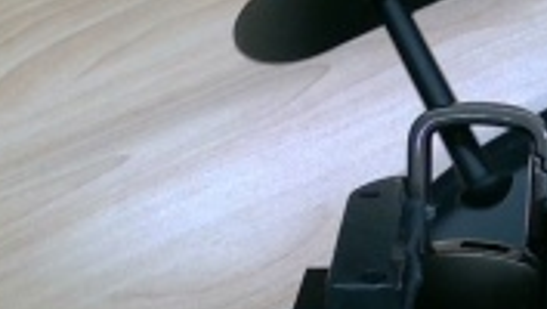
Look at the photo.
1. Can you tell how far the point at x=214, y=84 is from the camera in cm? Roughly is fine. Answer in JSON.
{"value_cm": 31}
2. Can you tell how far the point at x=217, y=47 is from the camera in cm? Roughly is fine. Answer in JSON.
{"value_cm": 32}
3. Can you tell how far the point at x=458, y=47 is from the camera in cm? Roughly is fine. Answer in JSON.
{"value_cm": 29}
4. Can you tell how far the point at x=258, y=97 is from the camera in cm? Roughly is fine. Answer in JSON.
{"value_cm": 31}
5. Can you tell how far the point at x=353, y=251 is from the camera in cm? Roughly is fine. Answer in JSON.
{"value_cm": 9}
6. Can you tell how far the point at x=177, y=217 is from the camera in cm? Roughly is fine. Answer in JSON.
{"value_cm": 30}
7. How far does the point at x=177, y=20 lie from the point of view of this shot in cm? Roughly is fine. Answer in JSON.
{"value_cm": 33}
